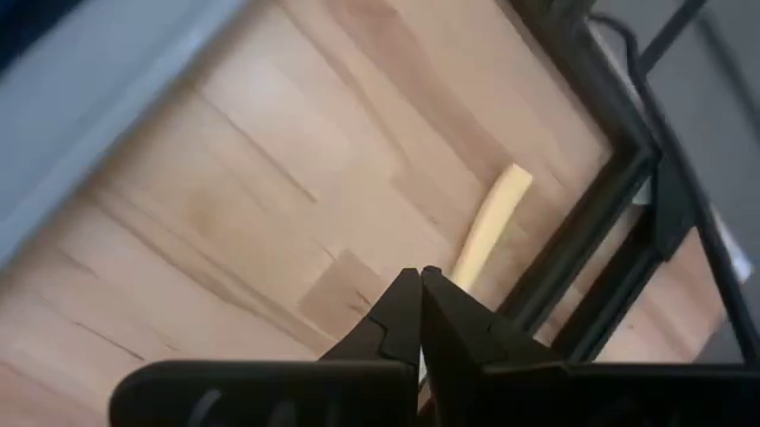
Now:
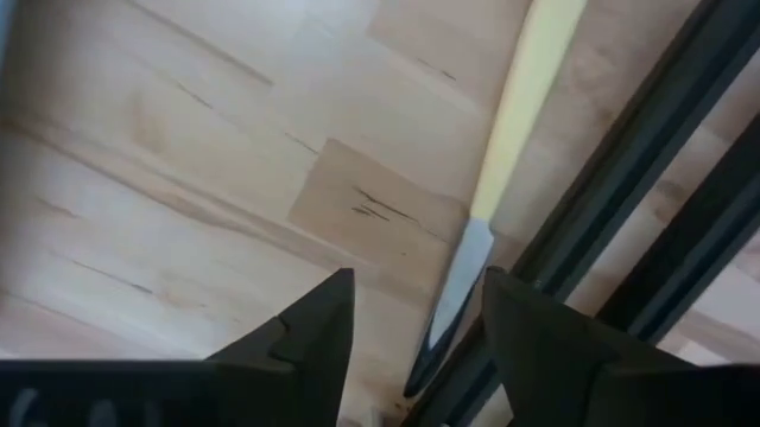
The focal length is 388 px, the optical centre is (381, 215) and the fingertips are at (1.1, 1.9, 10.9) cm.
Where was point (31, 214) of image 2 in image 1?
[46, 267]
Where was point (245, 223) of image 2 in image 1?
[256, 304]
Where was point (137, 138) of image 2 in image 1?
[192, 221]
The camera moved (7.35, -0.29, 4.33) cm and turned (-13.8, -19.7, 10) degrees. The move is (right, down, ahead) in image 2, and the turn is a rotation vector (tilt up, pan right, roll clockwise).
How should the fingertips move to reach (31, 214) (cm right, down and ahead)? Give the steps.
Match in image 1: (46, 267)
Lens distortion: small
Corrected for the turn = (46, 267) rotated by (13.8, 19.7, -10) degrees = (237, 208)
Shift in x = 237 - 31 = 206 px
Pixels from centre = 237 - 381 = -144 px
Depth = (focal length × move right - pixels from centre × move ahead) / shift = (388 × 7.35 - (-144) × 4.33) / 206 = (2851.8 - (-623.52)) / 206 = 3475.32 / 206 = 16.9 cm
Right of the camera ≈ -15.5 cm
Down from the camera ≈ 0.0 cm
Offset = (right, down, depth) - fingertips = (-15.5, 0.0, 16.9) - (1.1, 1.9, 10.9) = (-16.6, -1.9, 6.0) cm
Between the fingers? no
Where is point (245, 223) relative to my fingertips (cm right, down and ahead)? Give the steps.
Match in image 1: (256, 304)
Lens distortion: small
Corrected for the turn = (256, 304) rotated by (13.8, 19.7, -10) degrees = (403, 214)
Shift in x = 403 - 245 = 158 px
Pixels from centre = 403 - 381 = 22 px
Depth = (focal length × move right - pixels from centre × move ahead) / shift = (388 × 7.35 - 22 × 4.33) / 158 = (2851.8 - 95.26) / 158 = 2756.54 / 158 = 17.4 cm
Right of the camera = (x - centre x) × depth / focal length = (245 - 381) × 17.4 / 388 = -6.1 cm
Down from the camera = (y - centre y) × depth / focal length = (223 - 215) × 17.4 / 388 = 0.4 cm
Offset = (right, down, depth) - fingertips = (-6.1, 0.4, 17.4) - (1.1, 1.9, 10.9) = (-7.2, -1.5, 6.5) cm
Between the fingers? no
